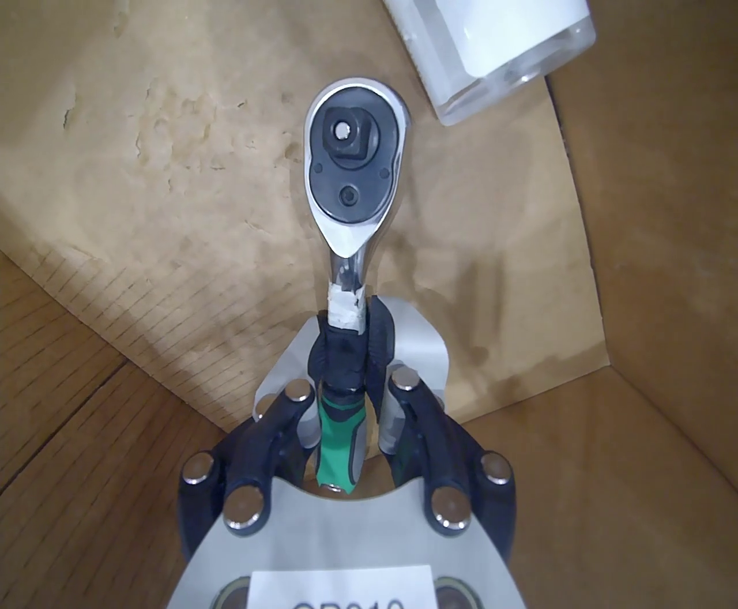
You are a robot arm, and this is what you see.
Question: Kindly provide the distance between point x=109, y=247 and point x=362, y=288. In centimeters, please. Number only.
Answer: 10.7

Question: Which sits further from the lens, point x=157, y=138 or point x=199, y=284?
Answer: point x=199, y=284

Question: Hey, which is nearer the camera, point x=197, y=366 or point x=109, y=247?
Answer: point x=109, y=247

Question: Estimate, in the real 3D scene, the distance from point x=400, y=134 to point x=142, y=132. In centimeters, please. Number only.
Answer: 9.0

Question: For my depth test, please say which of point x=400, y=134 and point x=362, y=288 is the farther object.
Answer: point x=362, y=288

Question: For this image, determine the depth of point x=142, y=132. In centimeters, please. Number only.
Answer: 9.3

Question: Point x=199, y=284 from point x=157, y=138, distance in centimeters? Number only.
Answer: 5.8

